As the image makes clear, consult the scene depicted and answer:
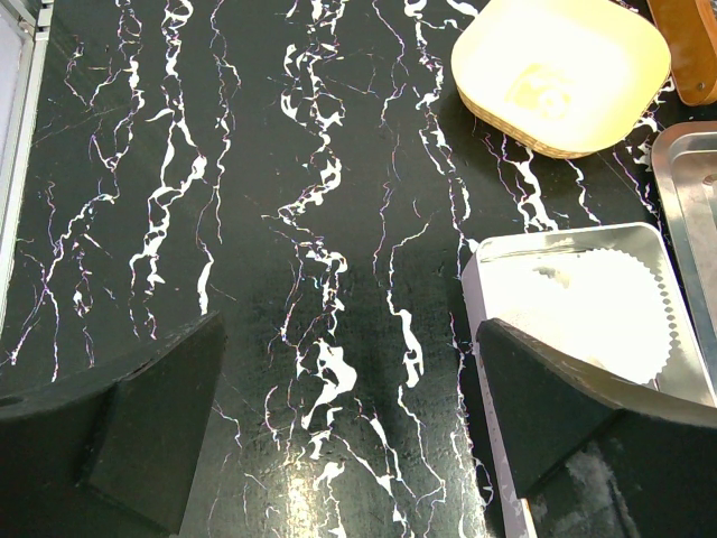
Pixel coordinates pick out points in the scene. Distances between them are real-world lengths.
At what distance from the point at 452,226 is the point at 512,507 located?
0.605 feet

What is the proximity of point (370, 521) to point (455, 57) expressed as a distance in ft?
1.075

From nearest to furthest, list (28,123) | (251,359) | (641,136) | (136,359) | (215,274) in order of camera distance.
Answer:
1. (136,359)
2. (251,359)
3. (215,274)
4. (641,136)
5. (28,123)

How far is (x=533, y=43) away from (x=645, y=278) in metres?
0.220

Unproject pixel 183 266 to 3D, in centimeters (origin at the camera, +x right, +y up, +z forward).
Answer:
(-13.0, 0.5, 31.9)

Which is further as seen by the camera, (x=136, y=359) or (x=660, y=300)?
(x=660, y=300)

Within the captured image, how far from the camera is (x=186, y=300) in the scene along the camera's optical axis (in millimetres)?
311

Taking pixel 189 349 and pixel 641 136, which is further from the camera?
pixel 641 136

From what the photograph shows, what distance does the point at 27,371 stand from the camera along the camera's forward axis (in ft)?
0.980

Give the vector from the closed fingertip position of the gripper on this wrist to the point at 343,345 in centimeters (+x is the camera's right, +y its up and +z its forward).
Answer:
(-0.9, -3.0, 14.9)

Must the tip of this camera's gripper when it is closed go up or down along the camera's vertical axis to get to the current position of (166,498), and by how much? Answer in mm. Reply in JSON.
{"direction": "down", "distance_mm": 39}

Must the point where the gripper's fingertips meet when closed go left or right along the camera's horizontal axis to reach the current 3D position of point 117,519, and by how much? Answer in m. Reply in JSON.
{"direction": "left", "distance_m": 0.049}

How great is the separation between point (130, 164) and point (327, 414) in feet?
0.823

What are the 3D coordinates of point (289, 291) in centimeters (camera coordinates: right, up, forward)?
(-5.0, -1.3, 31.1)

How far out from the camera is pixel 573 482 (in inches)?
3.17

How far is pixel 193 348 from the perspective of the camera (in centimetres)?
13.4

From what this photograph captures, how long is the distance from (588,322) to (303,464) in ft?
0.657

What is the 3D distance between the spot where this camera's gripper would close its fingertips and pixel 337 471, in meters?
0.163

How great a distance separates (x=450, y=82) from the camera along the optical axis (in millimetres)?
364

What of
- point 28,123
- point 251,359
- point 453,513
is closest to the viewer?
point 453,513

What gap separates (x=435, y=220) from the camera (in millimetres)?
325

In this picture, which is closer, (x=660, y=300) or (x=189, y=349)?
(x=189, y=349)

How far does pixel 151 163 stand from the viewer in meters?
0.348

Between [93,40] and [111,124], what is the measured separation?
0.319 feet

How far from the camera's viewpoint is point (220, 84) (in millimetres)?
371

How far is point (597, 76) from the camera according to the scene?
35.2 centimetres

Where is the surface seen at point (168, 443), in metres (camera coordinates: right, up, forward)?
(-0.050, -0.045, 0.113)
